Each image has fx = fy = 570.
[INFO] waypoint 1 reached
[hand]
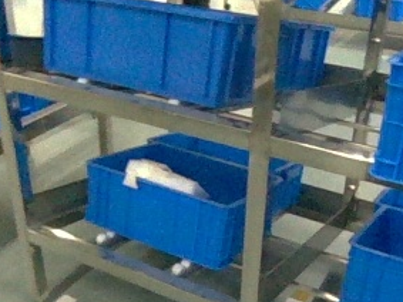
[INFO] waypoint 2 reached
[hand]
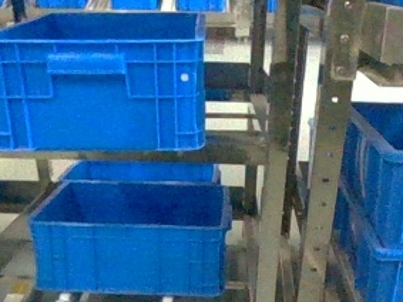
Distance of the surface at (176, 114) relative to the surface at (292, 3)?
Best guess: 0.24 m.
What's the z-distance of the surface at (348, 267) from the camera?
Its depth is about 1.19 m.
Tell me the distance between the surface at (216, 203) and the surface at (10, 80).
It comes to 0.74 m.
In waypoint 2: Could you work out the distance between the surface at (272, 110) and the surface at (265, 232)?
approx 0.24 m
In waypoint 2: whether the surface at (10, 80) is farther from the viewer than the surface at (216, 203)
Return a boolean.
false
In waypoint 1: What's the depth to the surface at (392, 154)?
It's roughly 0.78 m from the lens.
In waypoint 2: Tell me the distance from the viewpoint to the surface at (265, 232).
Close to 1.02 m.
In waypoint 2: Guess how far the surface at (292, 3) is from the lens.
The depth is 0.87 m.
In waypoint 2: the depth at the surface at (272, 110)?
That's 0.92 m.
